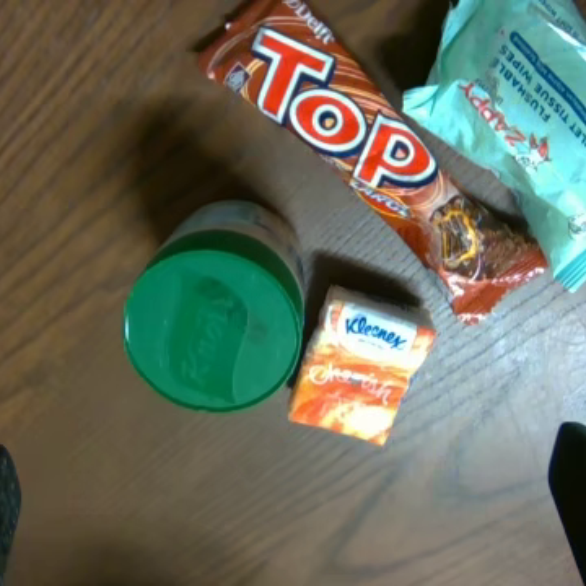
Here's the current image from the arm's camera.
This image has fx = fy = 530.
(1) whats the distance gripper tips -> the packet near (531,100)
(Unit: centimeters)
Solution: 17.7 cm
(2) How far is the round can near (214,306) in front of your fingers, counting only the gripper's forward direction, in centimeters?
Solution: 9.4 cm
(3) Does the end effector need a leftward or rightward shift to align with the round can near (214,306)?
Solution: left
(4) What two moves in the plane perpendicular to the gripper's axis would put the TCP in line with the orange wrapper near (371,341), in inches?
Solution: right: 1.8 in and down: 2.0 in
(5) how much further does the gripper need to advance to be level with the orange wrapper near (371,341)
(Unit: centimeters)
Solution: 13.9 cm
